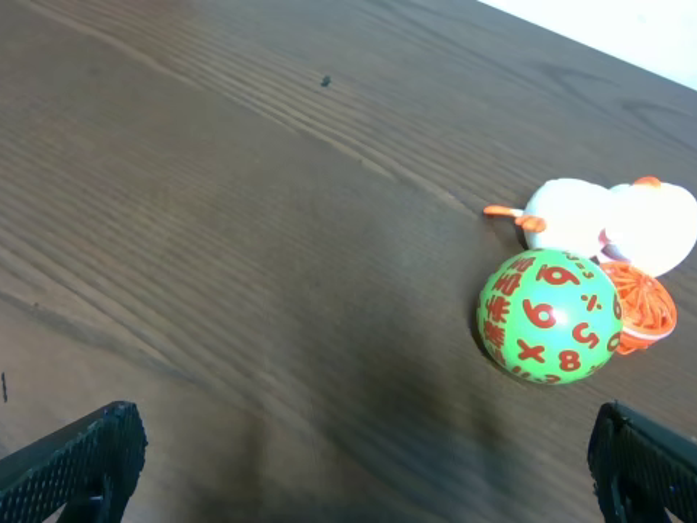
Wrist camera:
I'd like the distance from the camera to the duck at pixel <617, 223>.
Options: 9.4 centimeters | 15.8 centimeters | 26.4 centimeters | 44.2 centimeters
26.4 centimeters
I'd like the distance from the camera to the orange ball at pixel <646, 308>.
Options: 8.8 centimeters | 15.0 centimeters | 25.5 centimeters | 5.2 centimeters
25.5 centimeters
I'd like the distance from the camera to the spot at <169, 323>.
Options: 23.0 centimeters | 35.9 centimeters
23.0 centimeters
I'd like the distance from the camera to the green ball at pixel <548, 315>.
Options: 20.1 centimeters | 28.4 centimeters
20.1 centimeters
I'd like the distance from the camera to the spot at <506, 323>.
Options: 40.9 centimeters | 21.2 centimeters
21.2 centimeters
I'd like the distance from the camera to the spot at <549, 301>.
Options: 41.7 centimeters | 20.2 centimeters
20.2 centimeters
